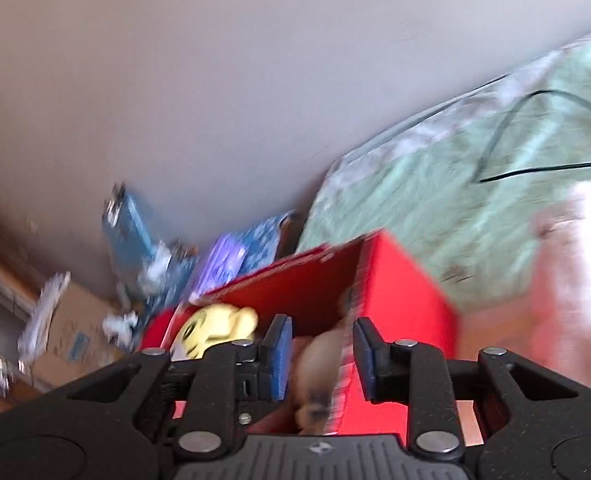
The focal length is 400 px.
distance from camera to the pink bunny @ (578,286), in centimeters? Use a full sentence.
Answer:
In this image, the depth of the pink bunny @ (578,286) is roughly 20.5cm.
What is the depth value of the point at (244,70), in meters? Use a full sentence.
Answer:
The distance from the camera to the point at (244,70) is 0.653m.
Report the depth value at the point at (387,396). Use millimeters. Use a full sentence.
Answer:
From the viewpoint of this photo, the point at (387,396) is 94mm away.
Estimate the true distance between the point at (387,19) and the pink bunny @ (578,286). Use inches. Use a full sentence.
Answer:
The 3D distance between the point at (387,19) and the pink bunny @ (578,286) comes to 17.9in.
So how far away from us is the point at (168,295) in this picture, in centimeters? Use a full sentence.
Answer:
The depth of the point at (168,295) is 104.8cm.
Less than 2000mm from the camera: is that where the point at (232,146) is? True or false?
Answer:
True.
